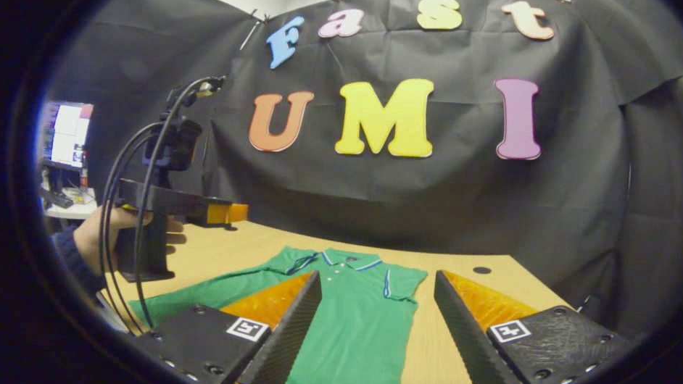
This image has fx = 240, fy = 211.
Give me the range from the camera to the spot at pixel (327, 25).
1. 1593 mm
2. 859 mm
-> 2.
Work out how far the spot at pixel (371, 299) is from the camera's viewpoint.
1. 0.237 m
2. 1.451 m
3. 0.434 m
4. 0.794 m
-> 3.
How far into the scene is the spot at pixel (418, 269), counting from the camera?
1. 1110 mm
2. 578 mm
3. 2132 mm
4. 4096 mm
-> 2.
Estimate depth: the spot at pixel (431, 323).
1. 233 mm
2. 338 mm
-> 2.
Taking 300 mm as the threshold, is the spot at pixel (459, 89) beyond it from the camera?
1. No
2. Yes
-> 2.
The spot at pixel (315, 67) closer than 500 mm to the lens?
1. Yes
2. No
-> 2.
